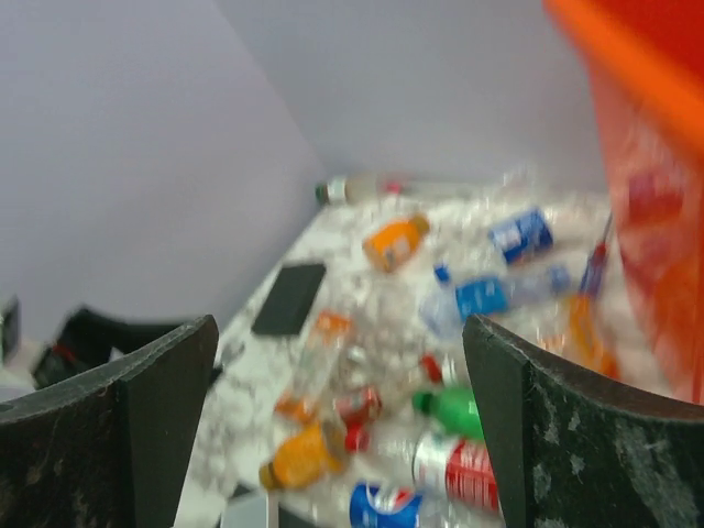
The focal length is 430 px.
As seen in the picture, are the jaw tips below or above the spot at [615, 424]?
The jaw tips appear above the spot at [615, 424] in the picture.
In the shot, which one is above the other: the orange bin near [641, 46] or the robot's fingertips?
The orange bin near [641, 46] appears above the robot's fingertips in the shot.
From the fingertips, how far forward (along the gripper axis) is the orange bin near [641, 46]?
Looks like 13.1 cm.
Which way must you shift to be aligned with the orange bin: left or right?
From what I can see, right.
